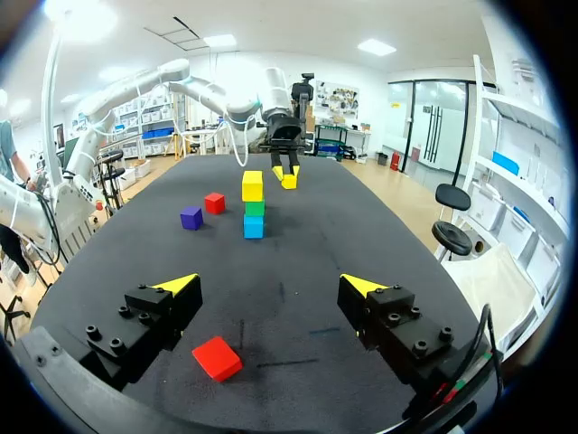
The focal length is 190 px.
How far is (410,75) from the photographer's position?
2.893 meters

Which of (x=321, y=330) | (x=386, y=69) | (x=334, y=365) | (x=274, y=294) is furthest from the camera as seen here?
(x=386, y=69)

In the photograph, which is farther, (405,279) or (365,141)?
(365,141)

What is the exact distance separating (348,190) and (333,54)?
4880mm

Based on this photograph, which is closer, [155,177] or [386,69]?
[155,177]

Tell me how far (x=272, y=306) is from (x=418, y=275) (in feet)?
0.772

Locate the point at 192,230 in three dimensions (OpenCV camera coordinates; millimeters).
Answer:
(-147, 35, 314)

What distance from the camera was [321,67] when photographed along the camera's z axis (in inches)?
144.10

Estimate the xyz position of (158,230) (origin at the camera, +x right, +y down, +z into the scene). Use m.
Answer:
(-0.218, 0.037, 0.304)

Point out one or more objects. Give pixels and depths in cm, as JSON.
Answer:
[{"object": "red cube", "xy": [216, 358], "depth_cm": 11.2}]

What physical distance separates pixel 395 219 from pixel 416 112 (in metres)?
4.729

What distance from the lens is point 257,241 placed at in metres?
0.300

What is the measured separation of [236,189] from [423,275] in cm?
44.9

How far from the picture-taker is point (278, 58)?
352.3 cm

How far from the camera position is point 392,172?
3822 mm

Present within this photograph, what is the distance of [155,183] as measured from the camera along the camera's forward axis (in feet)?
1.622

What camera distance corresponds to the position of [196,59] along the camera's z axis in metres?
3.349

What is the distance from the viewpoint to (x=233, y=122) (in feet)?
1.766
